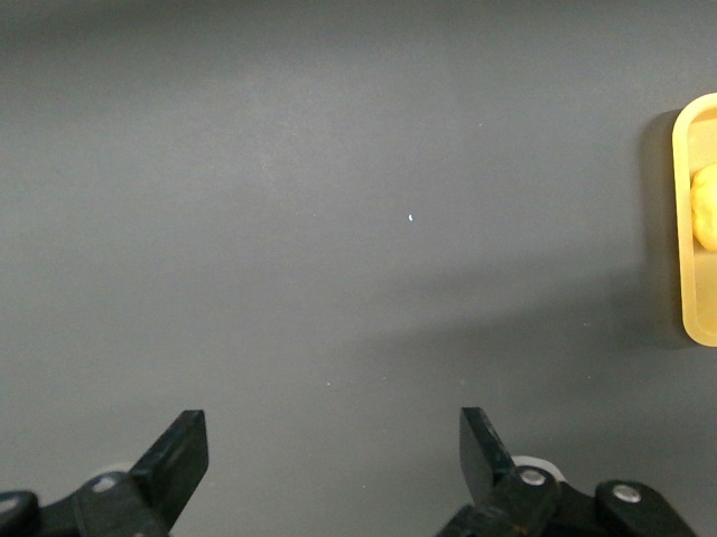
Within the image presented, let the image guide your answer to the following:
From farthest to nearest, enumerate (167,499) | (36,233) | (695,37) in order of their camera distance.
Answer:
1. (36,233)
2. (695,37)
3. (167,499)

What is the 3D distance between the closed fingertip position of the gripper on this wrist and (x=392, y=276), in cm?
33.5

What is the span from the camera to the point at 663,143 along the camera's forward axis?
453 mm

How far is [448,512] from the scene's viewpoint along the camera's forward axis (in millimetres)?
542

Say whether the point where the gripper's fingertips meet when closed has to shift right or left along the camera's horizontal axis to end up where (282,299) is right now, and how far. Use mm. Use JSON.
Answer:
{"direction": "left", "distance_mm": 81}

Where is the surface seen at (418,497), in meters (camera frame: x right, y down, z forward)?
(0.070, 0.280, 0.539)

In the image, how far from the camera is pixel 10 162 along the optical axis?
0.486 metres

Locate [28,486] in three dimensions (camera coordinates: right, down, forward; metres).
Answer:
(-0.433, 0.276, 0.560)

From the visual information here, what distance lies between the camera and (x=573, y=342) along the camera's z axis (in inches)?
19.51

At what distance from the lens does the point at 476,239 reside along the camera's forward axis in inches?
18.87

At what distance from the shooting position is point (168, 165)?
479mm

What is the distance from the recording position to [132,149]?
0.477 metres

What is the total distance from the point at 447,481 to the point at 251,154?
453 millimetres

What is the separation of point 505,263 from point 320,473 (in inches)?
13.41

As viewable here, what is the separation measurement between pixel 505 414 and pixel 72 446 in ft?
1.782

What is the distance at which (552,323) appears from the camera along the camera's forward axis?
493 millimetres

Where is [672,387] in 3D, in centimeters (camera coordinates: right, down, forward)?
(36.1, 13.3, 50.0)

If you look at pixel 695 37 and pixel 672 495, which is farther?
pixel 672 495

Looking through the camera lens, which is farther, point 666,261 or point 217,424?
point 217,424

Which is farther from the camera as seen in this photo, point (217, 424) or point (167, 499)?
point (217, 424)

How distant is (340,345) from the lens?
1.667 feet

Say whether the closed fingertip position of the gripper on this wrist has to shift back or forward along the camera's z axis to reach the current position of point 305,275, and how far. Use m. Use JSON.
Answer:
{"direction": "forward", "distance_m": 0.331}

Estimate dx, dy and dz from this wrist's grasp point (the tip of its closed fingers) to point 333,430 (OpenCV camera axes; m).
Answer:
(-0.025, 0.129, 0.363)

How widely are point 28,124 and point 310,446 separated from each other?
49.1cm

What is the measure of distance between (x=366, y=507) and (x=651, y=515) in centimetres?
52.0

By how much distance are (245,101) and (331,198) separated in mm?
138

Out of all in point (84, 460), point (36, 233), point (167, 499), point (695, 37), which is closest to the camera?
point (167, 499)
